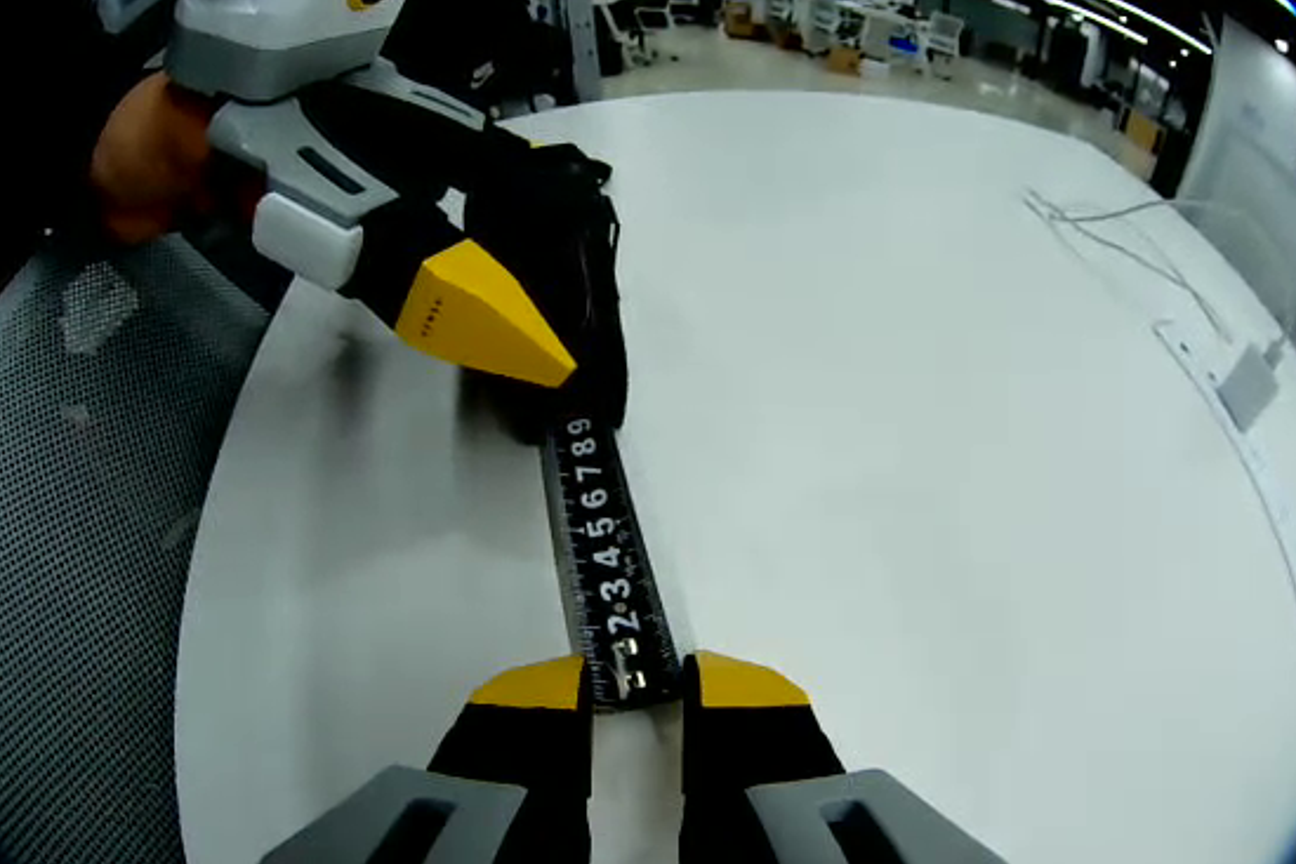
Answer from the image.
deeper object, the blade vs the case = the case
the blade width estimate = 23 mm
